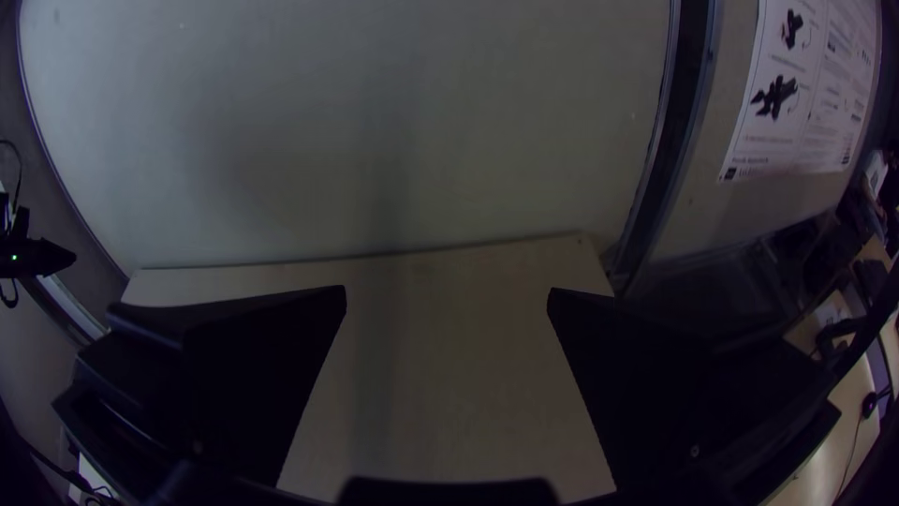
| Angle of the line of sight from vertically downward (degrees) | 41 |
